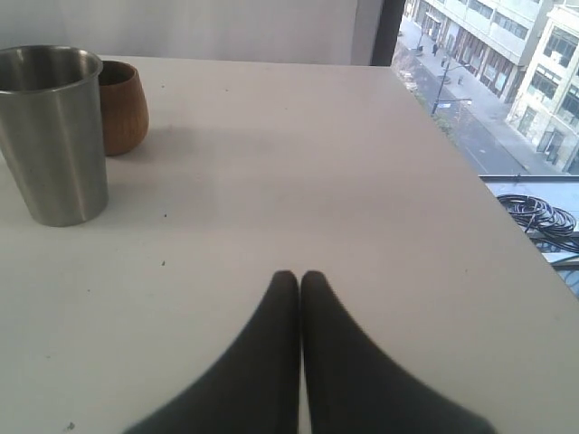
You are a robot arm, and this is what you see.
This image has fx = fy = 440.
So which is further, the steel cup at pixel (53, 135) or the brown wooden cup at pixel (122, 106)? the brown wooden cup
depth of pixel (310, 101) 0.674 m
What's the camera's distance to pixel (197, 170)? 0.486 m
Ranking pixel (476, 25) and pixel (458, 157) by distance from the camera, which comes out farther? pixel (476, 25)
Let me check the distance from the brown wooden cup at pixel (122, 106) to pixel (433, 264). 0.337 m
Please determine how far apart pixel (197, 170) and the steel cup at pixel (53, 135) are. 0.172 m
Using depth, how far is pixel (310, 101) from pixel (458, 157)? 0.229 m
